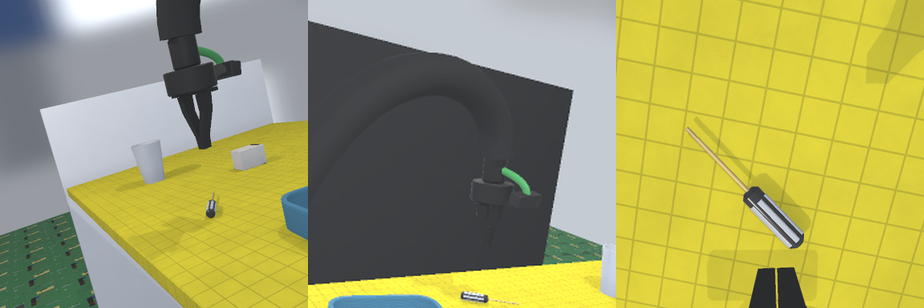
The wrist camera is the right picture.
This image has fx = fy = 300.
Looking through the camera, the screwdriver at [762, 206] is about 0.209m away.
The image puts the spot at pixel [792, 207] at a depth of 0.225m.
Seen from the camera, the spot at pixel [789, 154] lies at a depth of 0.218m.
